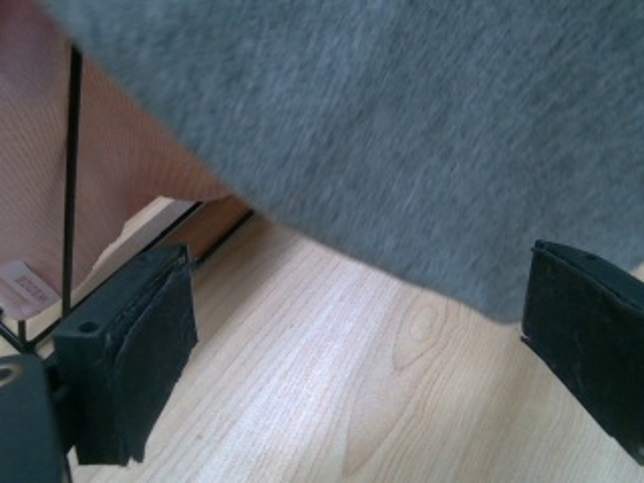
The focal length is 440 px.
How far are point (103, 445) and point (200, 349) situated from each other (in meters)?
0.161

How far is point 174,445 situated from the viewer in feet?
0.639

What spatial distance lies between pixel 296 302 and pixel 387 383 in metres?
0.065

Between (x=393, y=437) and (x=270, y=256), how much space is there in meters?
0.121

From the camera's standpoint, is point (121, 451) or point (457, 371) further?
point (457, 371)

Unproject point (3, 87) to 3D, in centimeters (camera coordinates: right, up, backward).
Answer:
(-9.6, 4.6, -12.7)

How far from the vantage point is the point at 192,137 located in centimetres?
10.6

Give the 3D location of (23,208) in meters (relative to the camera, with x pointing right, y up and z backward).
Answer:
(-0.110, 0.012, -0.157)

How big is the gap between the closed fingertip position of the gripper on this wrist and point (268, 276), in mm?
148

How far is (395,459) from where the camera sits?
19.7cm

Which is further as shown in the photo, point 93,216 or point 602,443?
point 602,443

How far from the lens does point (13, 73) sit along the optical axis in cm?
12.6

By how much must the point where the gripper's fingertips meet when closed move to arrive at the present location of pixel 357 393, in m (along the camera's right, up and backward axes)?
(0.009, -0.069, -0.103)

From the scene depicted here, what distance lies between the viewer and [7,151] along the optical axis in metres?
0.140

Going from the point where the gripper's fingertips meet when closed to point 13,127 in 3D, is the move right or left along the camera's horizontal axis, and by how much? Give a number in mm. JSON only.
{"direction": "left", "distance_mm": 107}

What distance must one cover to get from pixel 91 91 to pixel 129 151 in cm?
3.1

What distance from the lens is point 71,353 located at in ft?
0.206

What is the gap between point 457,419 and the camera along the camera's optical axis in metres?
0.210

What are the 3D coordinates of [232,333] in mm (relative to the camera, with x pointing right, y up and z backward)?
(-48, -49, -231)

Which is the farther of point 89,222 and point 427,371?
point 427,371

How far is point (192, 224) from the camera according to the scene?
276 mm

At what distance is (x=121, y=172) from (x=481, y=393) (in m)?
0.199

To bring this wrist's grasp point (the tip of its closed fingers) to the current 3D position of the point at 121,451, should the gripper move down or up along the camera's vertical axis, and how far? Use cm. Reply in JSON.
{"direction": "down", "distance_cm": 2.8}

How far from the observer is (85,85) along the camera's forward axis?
0.469 feet

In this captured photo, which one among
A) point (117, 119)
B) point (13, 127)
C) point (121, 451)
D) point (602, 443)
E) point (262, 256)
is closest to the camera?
point (121, 451)

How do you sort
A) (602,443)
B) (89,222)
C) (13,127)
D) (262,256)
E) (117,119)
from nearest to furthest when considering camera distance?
(13,127)
(117,119)
(89,222)
(602,443)
(262,256)

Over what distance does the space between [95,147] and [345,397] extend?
157 mm
